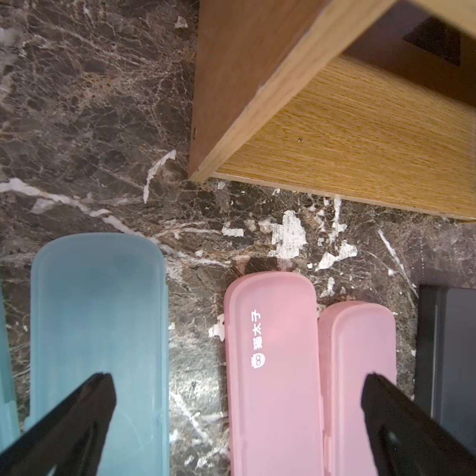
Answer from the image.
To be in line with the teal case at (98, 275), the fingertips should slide 3 inches left.
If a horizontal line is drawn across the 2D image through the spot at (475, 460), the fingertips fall above it.
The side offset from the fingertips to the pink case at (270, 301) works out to 1 inch right.
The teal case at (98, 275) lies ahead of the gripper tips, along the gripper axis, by 3 inches.
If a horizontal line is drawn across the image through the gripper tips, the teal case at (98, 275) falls above it.
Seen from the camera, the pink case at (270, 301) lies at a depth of 8 inches.
